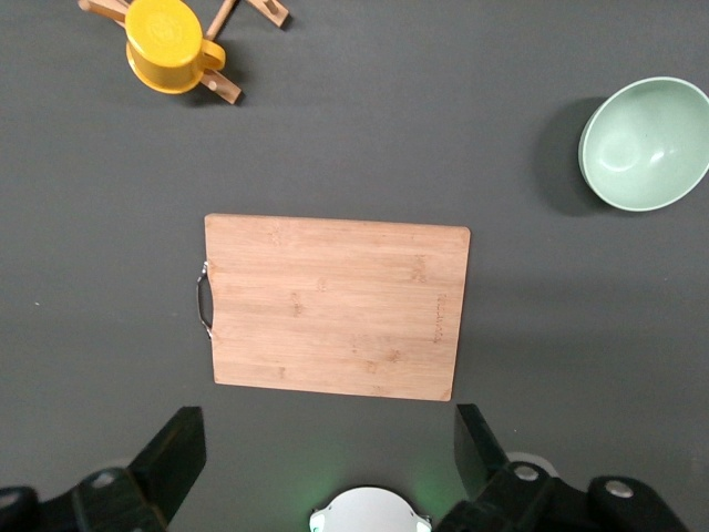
1. How do the surface at (608, 283) and the surface at (629, 100) compare, which is closer to the camera? Format: JSON
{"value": "surface at (629, 100)"}
2. Length of the straight line joining the surface at (608, 283) and the surface at (629, 100) (mm)? Format: JSON
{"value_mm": 217}
3. Please tell me the depth of the surface at (304, 364) as seen from the camera. [mm] Format: JSON
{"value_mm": 589}
4. What's the camera's distance to the surface at (89, 283) (mm)? Format: JSON
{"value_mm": 588}
